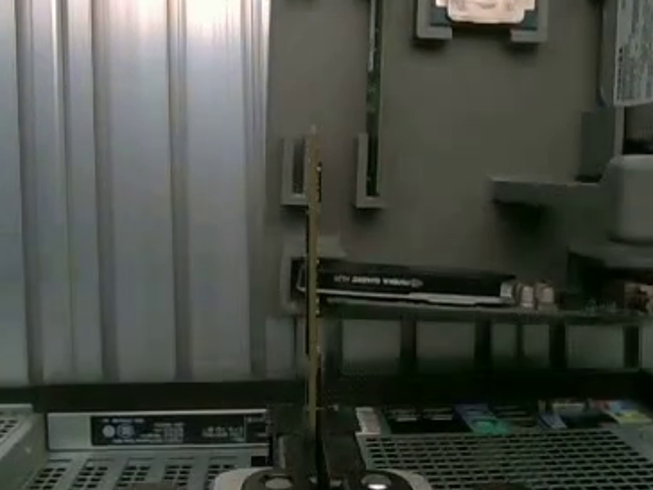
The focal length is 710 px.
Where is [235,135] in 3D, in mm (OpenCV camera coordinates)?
(-47, -57, 363)

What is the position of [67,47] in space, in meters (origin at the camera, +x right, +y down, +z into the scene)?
(-0.135, -0.103, 0.354)

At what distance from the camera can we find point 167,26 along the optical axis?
0.356 m

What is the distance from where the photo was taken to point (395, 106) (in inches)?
14.13

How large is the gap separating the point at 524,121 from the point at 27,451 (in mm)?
293

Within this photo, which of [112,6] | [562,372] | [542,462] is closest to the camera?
[542,462]

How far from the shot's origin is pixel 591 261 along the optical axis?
353mm

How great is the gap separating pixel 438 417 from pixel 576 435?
62 millimetres

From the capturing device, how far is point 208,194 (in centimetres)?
36.4

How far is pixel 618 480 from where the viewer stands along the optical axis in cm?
28.1

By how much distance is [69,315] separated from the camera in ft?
1.196

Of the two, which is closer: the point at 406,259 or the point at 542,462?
the point at 542,462

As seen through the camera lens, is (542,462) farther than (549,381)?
No

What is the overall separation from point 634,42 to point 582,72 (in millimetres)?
42

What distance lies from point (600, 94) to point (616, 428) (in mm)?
161

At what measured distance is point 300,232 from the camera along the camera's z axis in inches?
14.14

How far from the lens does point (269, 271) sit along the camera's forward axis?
0.365 metres
